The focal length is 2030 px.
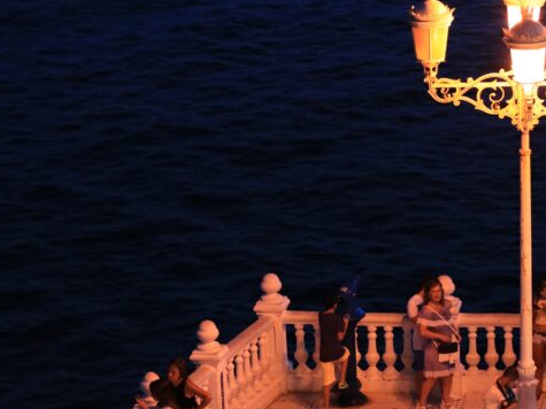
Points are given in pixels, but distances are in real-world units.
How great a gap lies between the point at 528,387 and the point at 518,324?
4283 millimetres

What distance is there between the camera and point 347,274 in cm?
4039

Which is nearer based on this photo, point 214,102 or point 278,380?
point 278,380

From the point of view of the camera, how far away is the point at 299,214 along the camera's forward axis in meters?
44.3

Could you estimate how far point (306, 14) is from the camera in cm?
5845

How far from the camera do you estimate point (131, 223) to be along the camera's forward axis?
4375 centimetres

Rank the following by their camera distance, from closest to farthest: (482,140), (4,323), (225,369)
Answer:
1. (225,369)
2. (4,323)
3. (482,140)

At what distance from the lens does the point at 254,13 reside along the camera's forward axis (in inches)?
2306

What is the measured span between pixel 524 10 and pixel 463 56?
35.8m

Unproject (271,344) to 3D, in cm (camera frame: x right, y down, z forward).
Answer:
(-1, 160, 2326)

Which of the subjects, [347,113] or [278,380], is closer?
[278,380]

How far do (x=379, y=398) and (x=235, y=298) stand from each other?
55.5ft

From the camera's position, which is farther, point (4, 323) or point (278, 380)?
point (4, 323)

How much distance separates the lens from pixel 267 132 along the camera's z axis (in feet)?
161

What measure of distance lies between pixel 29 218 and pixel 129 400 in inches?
370

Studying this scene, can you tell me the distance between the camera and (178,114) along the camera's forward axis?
50553 mm

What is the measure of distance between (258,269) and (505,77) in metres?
23.5

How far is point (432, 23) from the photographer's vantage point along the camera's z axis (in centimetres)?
1778

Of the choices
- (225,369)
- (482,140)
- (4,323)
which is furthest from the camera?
(482,140)

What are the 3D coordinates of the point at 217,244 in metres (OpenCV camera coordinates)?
(-1.16, 0.83, 42.58)

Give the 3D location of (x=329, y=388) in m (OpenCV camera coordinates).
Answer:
(0.63, 2.07, 22.78)

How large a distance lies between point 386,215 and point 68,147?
8.83 m

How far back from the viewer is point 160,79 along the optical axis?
53.1m
